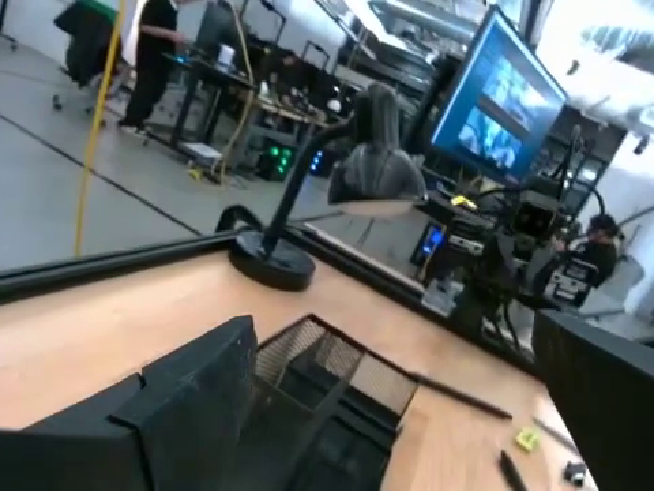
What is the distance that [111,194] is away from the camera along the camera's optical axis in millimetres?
2970

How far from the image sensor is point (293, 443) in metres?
0.240

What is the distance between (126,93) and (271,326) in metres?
4.536

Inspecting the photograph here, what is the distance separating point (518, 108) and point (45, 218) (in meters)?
2.273

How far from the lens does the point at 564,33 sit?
3472mm

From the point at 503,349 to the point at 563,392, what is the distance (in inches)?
26.14

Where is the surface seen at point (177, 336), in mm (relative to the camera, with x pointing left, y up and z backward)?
(137, -83, -412)

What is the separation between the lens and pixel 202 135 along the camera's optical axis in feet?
14.365

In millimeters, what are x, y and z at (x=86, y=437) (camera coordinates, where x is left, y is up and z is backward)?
(28, -22, -52)

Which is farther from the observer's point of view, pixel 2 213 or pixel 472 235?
pixel 2 213

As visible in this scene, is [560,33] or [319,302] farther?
[560,33]

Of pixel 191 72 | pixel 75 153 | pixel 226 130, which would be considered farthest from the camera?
pixel 226 130

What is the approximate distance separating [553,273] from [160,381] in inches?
21.31

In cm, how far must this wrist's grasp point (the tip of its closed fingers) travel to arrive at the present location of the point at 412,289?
69.0

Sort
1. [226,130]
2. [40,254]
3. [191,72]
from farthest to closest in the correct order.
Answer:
[226,130]
[191,72]
[40,254]

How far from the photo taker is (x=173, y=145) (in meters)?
4.266

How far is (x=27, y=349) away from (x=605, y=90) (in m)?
4.758

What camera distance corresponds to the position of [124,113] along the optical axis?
13.960 feet

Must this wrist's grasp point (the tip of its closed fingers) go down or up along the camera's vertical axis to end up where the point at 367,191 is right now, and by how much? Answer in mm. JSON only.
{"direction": "up", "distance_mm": 84}

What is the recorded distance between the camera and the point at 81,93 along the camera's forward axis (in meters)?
4.669

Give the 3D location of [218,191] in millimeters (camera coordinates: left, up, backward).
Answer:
(951, 474, -3962)

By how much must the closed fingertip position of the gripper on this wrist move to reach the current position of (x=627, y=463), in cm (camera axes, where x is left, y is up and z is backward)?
(-3.5, -1.7, 3.7)

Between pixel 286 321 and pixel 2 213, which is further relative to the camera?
pixel 2 213

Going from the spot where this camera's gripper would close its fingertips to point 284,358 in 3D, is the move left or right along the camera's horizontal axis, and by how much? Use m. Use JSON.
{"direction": "left", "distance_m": 0.047}

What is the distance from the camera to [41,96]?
442.8 centimetres

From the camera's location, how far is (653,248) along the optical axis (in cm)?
414.1

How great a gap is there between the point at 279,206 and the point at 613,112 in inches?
175.08
